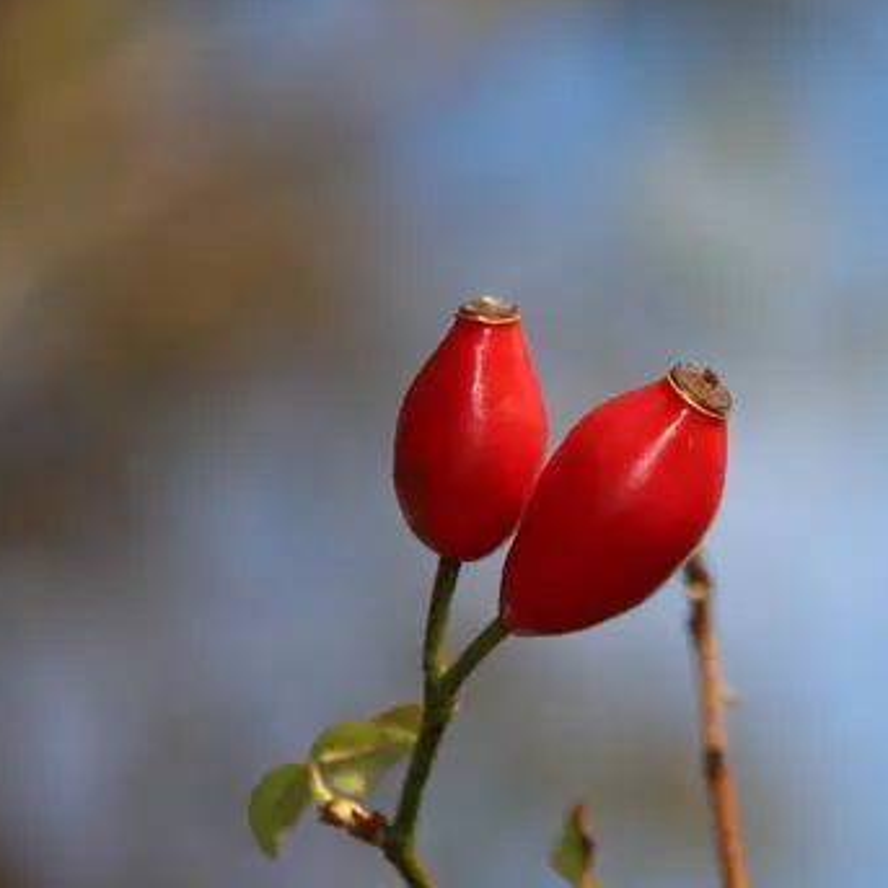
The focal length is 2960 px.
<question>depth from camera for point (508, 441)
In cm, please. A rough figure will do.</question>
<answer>22 centimetres.</answer>
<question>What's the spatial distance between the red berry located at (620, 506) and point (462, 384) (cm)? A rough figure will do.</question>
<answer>2 centimetres.</answer>
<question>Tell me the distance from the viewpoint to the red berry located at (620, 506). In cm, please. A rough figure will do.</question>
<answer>21 centimetres.</answer>
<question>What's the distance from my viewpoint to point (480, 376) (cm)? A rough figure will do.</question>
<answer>22 centimetres.</answer>
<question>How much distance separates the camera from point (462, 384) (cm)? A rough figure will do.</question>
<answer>22 centimetres.</answer>
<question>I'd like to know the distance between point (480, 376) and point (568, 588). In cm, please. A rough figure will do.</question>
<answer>2 centimetres.</answer>
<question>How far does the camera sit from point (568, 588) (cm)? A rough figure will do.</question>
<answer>21 centimetres.</answer>
